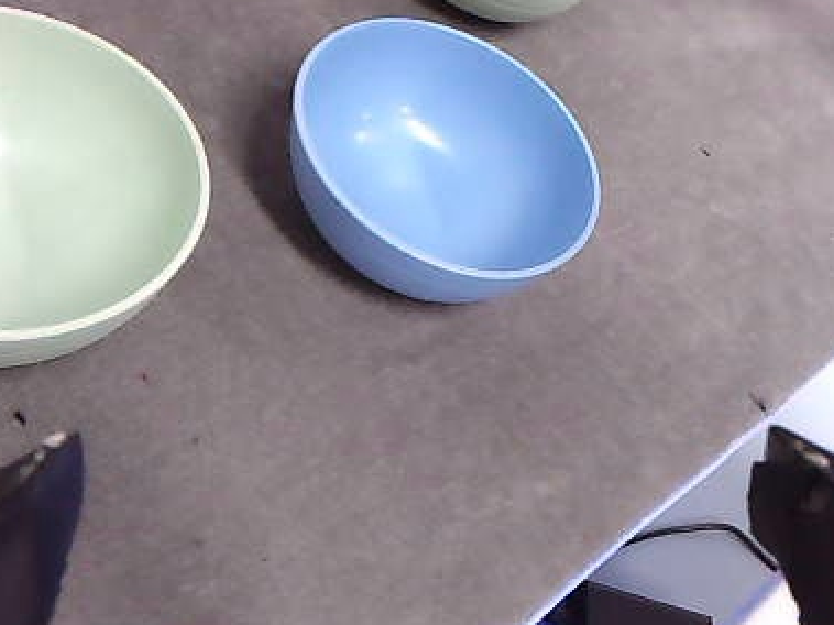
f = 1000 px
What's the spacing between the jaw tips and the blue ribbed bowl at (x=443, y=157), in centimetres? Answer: about 35.1 centimetres
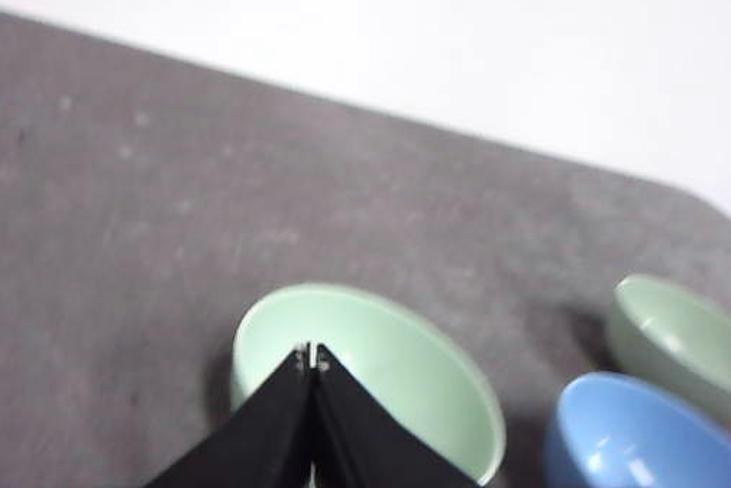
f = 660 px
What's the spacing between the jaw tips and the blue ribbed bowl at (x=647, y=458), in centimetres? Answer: about 36.9 centimetres
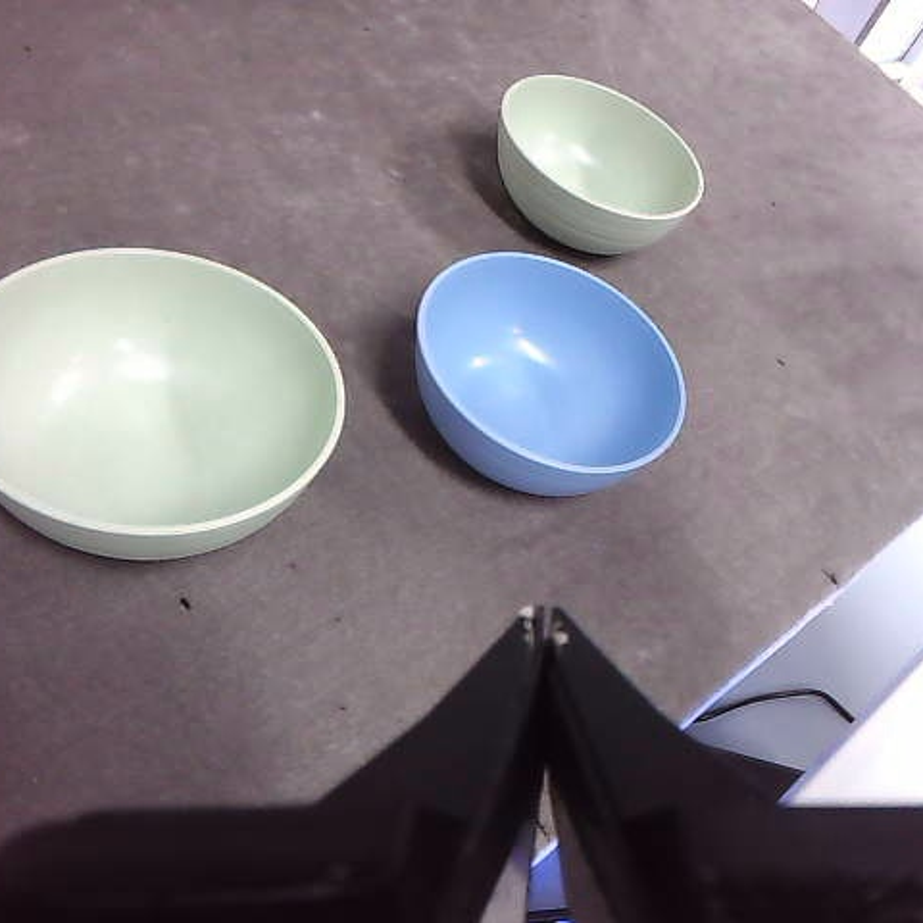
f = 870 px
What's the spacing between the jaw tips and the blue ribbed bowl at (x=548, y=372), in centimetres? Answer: about 35.5 centimetres
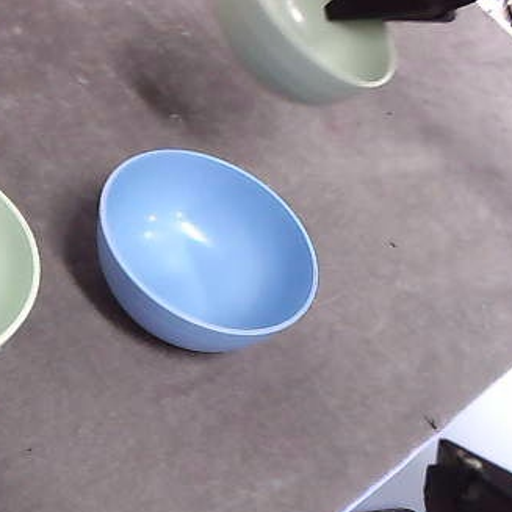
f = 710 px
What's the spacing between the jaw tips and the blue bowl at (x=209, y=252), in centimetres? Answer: about 34.9 centimetres
